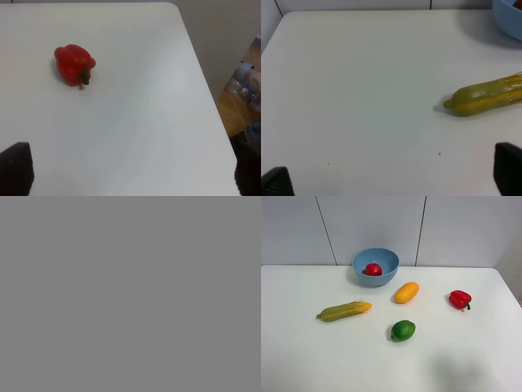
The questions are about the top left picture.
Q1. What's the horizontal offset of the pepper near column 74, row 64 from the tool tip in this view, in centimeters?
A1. left by 9.3 centimeters

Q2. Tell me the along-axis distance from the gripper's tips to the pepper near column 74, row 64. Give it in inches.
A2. about 11.5 inches

